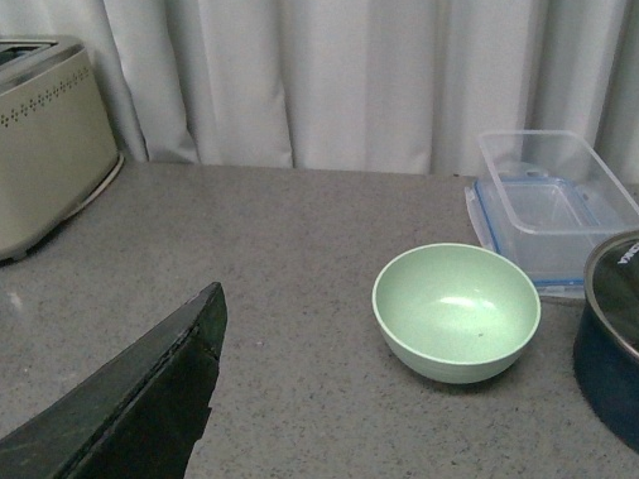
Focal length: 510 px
The approach depth from the fingertips to the green bowl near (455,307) is about 25.9 centimeters.
Pointing the fingers straight at the green bowl calls for a shift of 5.7 centimeters right and 25.5 centimeters down.
